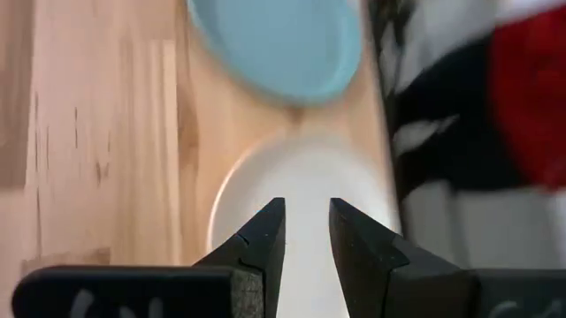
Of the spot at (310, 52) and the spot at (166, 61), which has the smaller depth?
The spot at (166, 61)
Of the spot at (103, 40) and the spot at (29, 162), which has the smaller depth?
The spot at (29, 162)
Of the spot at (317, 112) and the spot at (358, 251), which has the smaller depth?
The spot at (358, 251)
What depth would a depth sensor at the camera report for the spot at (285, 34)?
11.7 inches
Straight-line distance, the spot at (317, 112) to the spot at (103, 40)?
7.7 inches
